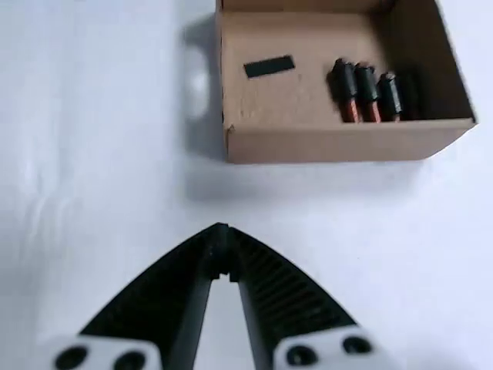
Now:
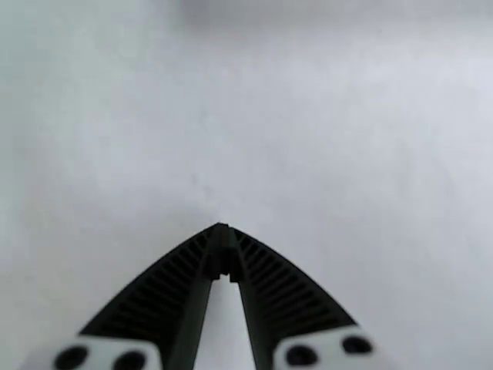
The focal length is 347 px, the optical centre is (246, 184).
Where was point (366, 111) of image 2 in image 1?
[273, 238]
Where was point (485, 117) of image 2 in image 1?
[331, 240]
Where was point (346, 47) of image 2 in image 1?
[262, 208]
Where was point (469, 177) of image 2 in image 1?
[326, 271]
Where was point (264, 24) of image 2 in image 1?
[223, 197]
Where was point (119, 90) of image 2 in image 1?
[151, 230]
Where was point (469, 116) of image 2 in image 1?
[323, 240]
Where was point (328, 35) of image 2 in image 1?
[254, 202]
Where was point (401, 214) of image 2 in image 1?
hidden
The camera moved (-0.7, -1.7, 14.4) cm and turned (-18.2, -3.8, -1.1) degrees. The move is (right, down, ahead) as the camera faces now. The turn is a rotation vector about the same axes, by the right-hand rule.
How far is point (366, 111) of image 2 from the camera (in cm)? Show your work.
Same point in image 1: (273, 238)
Lens distortion: small
Without the rotation = (273, 238) rotated by (18.2, 3.8, 1.1) degrees = (297, 128)
Disparity in x = 297 - 366 = -69 px
Pixels from centre = 297 - 246 = 51 px
Depth = (focal length * move right - pixels from centre * move ahead) / disparity = (347 * (-0.7) - 51 * 14.4) / (-69) = (-242.9 - 734.4) / (-69) = -977.3 / (-69) = 14.2 cm
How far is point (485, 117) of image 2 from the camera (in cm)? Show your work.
Same point in image 1: (331, 240)
Lens distortion: small
Without the rotation = (331, 240) rotated by (18.2, 3.8, 1.1) degrees = (356, 131)
Disparity in x = 356 - 485 = -129 px
Pixels from centre = 356 - 246 = 110 px
Depth = (focal length * move right - pixels from centre * move ahead) / disparity = (347 * (-0.7) - 110 * 14.4) / (-129) = (-242.9 - 1584) / (-129) = -1826.9 / (-129) = 14.2 cm
